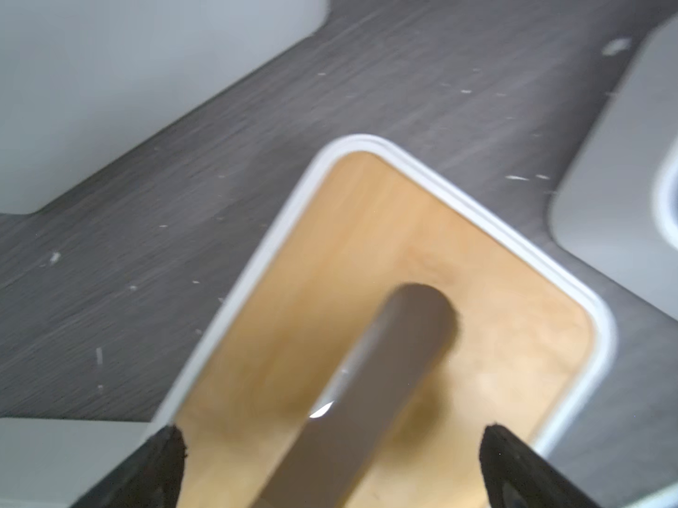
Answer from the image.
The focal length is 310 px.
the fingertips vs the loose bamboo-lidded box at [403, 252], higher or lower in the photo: Lower.
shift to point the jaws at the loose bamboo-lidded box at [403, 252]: 0.026m to the right and 0.045m up.
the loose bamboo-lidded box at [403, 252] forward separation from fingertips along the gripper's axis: 0.035m.
